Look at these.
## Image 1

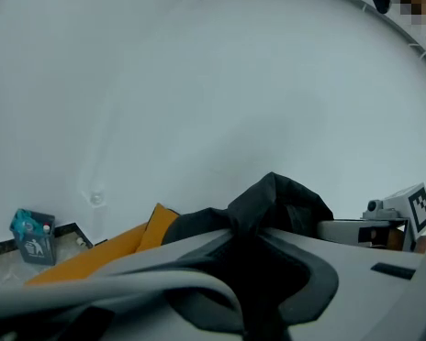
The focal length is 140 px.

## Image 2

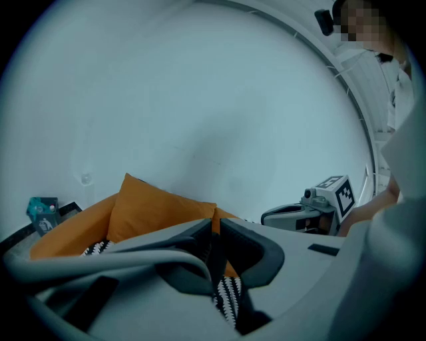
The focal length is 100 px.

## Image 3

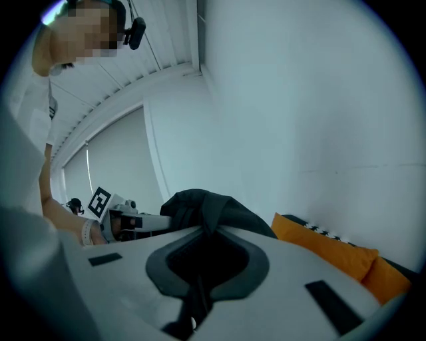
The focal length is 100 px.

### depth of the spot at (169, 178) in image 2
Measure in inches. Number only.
22.7

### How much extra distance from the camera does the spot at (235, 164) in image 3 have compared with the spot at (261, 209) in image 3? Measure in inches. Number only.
10.7

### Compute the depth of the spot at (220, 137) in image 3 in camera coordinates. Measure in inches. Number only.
47.3

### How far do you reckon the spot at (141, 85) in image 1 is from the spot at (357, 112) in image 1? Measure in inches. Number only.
51.5

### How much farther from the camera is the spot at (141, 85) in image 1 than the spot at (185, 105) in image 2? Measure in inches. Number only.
8.2

